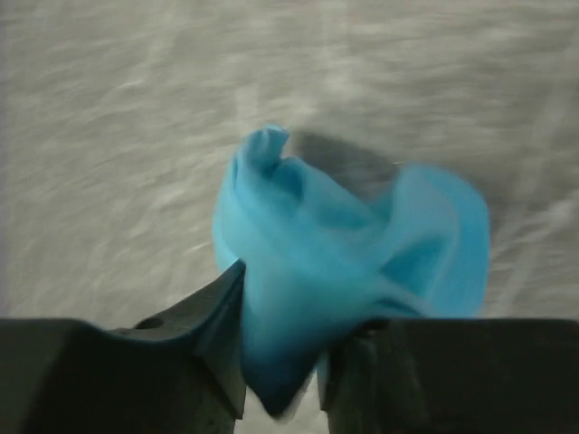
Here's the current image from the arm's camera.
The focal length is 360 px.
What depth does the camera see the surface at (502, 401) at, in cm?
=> 3.0
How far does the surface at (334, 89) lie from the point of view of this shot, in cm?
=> 33.1
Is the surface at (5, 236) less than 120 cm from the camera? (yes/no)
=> yes
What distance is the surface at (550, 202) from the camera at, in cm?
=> 26.3
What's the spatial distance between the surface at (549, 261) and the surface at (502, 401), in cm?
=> 29.2
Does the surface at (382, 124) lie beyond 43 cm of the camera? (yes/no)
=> no
